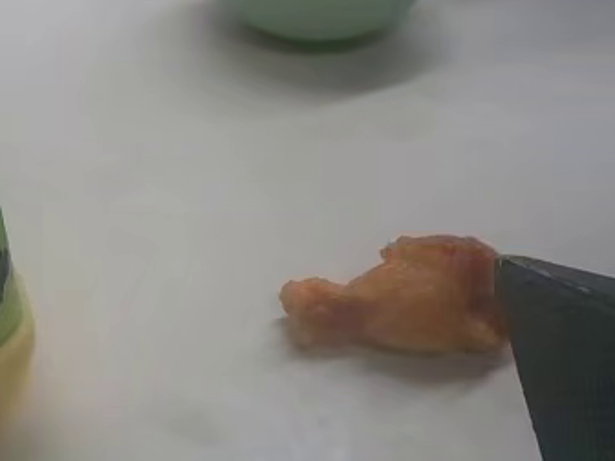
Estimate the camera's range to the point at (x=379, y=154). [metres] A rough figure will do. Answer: approx. 0.32m
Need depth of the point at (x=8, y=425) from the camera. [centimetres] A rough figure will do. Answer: approx. 20cm
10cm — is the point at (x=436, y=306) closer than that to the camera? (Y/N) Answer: N
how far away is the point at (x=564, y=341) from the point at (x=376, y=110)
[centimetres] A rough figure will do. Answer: approx. 26cm
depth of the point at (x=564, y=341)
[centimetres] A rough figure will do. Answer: approx. 9cm
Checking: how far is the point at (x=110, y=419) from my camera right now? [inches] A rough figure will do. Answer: approx. 8in
